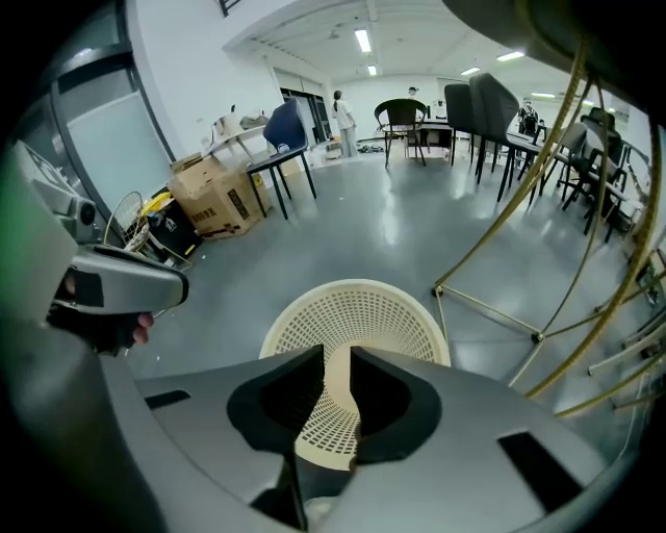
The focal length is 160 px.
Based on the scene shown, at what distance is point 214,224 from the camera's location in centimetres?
120.3

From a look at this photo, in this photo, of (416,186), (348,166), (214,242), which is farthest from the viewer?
(348,166)

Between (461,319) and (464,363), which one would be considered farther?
(461,319)

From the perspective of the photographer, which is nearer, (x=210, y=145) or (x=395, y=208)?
(x=395, y=208)

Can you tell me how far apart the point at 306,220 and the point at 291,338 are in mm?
969

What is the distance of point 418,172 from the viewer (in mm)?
1349

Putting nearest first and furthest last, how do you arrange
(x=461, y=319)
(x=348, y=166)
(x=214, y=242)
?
(x=461, y=319) < (x=214, y=242) < (x=348, y=166)

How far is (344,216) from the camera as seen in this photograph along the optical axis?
3.345ft

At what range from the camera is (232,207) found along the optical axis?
1.09 metres

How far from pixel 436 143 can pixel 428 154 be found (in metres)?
0.33

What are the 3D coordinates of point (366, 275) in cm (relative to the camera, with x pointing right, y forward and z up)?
(13.5, 64.8, -2.7)

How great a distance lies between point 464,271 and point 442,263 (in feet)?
0.31

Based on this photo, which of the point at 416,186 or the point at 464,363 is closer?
the point at 464,363

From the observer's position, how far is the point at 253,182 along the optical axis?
1.16 m

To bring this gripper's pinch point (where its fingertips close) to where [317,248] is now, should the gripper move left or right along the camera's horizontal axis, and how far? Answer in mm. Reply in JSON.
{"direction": "left", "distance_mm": 83}

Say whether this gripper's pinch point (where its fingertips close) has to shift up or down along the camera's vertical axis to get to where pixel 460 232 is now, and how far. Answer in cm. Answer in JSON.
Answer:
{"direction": "up", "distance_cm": 24.0}

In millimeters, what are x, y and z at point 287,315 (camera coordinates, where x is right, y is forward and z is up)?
(-88, 283, -89)

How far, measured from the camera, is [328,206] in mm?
1179

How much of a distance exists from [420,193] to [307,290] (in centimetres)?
107.9

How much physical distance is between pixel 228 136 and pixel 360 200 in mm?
1396

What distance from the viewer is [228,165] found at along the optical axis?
4.217 ft

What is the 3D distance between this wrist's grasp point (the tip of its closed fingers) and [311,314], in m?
0.21

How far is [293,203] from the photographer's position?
1.42 metres

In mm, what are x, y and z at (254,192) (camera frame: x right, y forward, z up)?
(-694, 1203, 666)

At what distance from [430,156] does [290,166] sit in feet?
7.56

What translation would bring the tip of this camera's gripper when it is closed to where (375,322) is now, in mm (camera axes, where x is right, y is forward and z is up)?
(94, 216, -61)

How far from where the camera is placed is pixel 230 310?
68.9 cm
